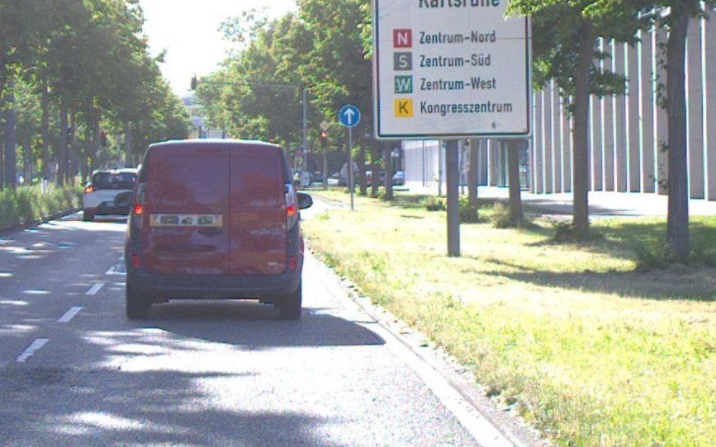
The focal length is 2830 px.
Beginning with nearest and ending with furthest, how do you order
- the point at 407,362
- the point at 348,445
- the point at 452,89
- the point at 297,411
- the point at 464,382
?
the point at 348,445, the point at 297,411, the point at 464,382, the point at 407,362, the point at 452,89

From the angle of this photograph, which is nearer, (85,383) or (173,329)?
(85,383)

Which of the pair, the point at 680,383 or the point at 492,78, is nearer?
the point at 680,383

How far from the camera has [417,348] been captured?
896 inches

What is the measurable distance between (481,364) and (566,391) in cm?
322

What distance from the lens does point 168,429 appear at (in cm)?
1570

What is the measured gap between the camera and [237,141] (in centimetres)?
2701

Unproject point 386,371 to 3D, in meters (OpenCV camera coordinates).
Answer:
(0.20, 1.04, 19.94)

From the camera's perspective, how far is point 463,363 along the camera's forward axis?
2047 centimetres

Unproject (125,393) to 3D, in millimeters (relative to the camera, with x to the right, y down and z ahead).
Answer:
(-1489, 1089, 18154)

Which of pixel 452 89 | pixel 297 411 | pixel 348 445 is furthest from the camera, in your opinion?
pixel 452 89

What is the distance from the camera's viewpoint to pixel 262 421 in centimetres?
1630

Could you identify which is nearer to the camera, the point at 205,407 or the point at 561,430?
the point at 561,430

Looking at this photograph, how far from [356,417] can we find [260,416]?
0.56m

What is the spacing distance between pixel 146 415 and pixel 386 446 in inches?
87.3

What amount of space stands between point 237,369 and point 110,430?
4.58 metres

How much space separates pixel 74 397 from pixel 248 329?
7330 millimetres

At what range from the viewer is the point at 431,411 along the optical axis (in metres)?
16.9

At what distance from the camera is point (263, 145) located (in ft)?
88.6

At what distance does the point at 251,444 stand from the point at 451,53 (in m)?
28.2

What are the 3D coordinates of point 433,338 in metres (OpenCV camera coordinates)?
(0.63, 0.95, 23.51)

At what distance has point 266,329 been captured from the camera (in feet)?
82.9

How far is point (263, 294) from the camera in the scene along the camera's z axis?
27.7 metres
